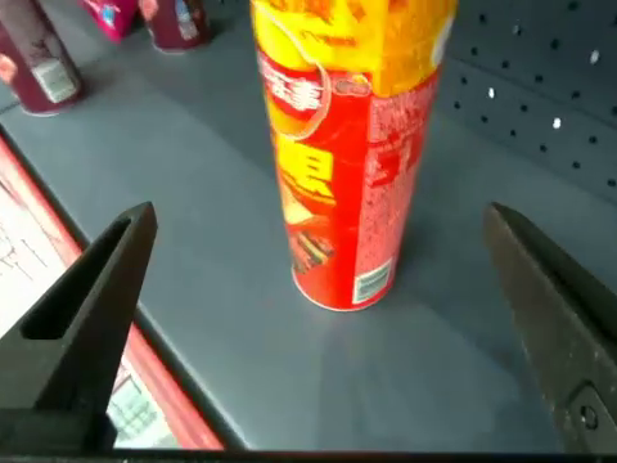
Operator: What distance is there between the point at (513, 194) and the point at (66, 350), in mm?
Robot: 315 millimeters.
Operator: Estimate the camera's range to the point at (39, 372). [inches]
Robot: 2.7 inches.
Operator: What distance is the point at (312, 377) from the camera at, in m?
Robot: 0.242 meters.
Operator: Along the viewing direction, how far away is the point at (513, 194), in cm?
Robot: 31.7 centimeters.
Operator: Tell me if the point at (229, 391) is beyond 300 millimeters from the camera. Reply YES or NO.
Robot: NO.
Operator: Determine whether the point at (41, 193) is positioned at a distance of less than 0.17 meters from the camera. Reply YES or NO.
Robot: NO.
